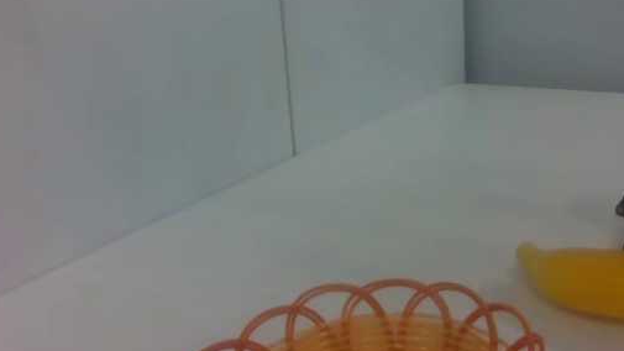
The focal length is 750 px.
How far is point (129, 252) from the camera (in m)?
0.543
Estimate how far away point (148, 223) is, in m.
0.587
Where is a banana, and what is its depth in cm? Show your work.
Position in the image: (608, 283)
Edge pixels: (584, 312), (588, 249)
Size in pixels = √((588 − 584)² + (312 − 249)²) = 63 px
True size ≈ 3.5 cm
Distance from the camera = focal length × true size ÷ size in pixels = 750 × 3.5 ÷ 63 = 41.7 cm
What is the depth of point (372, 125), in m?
0.805
